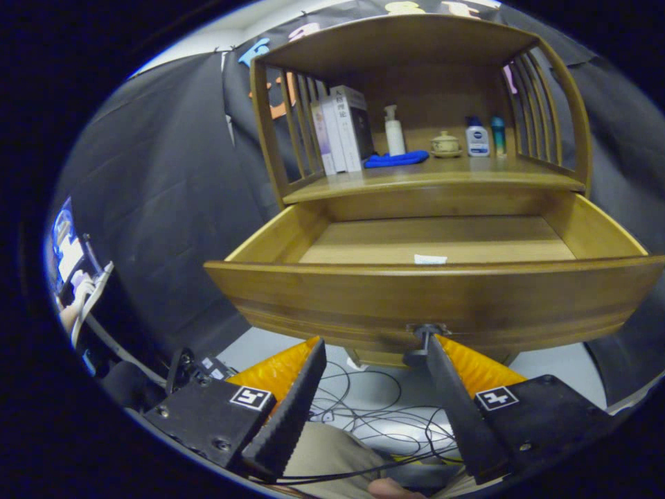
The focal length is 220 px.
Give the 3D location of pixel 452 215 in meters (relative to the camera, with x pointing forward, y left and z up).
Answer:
(0.407, -0.243, 0.084)

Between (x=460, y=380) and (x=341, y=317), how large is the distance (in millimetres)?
122

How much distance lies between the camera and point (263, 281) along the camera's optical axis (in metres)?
0.199

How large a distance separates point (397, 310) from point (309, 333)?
11.8 centimetres

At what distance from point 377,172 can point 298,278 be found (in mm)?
349

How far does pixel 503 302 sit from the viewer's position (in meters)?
0.112

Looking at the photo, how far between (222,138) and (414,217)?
1.155 meters

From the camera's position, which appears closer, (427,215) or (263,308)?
(263,308)

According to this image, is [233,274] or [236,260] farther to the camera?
[236,260]

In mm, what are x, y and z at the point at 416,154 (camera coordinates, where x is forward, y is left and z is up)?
(456, -186, 260)

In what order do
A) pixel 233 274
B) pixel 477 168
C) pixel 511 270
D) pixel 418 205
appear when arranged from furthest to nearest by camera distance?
pixel 418 205 → pixel 477 168 → pixel 233 274 → pixel 511 270

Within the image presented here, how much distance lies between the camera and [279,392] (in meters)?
0.078

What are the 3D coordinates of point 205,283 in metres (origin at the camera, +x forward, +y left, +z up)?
(1.052, 0.705, -0.197)

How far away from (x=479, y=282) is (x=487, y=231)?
11.55 inches

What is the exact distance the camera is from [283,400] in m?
0.071

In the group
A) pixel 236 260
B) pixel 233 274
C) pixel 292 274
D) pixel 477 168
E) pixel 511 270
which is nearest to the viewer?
pixel 511 270

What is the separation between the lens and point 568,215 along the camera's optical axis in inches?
7.89

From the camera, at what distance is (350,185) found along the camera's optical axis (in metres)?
0.362

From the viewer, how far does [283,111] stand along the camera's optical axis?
2.793ft

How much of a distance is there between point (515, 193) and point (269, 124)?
1.656 ft

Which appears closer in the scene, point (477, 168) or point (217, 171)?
point (477, 168)

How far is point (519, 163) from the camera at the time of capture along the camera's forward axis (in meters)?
0.332

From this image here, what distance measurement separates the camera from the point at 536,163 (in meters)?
0.299
